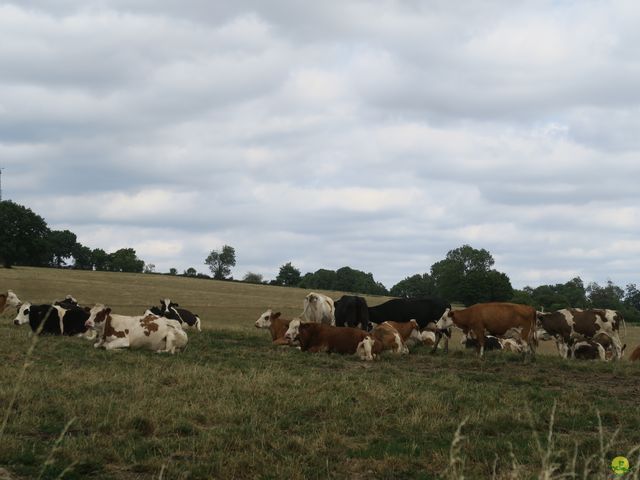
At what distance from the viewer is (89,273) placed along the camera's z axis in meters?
76.9

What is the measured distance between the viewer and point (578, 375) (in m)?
15.7

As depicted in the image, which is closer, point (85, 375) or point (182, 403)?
point (182, 403)

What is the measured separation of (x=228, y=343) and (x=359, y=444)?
1204 cm

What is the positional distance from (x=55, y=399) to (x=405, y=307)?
52.1 feet

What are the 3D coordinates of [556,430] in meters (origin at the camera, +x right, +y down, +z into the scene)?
(3.14, 2.53, 9.38)

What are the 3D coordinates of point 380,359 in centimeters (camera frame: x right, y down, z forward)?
(151, 298, 1761)

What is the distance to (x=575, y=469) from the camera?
734 cm

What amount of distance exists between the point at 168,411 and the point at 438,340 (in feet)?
42.8

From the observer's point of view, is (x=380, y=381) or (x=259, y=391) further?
(x=380, y=381)

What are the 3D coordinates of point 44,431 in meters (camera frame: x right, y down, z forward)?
(-3.25, 2.26, 8.34)

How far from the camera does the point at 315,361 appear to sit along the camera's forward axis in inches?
637

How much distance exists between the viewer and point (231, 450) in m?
7.69

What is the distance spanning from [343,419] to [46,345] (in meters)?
10.0

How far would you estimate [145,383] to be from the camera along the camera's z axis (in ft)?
37.7

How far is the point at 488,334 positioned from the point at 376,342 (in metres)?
5.65

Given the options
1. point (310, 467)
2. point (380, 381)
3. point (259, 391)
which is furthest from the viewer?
point (380, 381)

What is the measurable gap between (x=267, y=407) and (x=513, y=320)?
454 inches

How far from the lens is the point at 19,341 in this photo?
16984 mm

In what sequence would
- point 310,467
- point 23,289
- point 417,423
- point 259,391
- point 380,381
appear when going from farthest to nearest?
point 23,289 → point 380,381 → point 259,391 → point 417,423 → point 310,467

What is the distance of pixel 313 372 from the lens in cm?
1389

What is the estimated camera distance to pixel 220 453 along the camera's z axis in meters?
7.46

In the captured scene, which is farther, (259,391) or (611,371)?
(611,371)
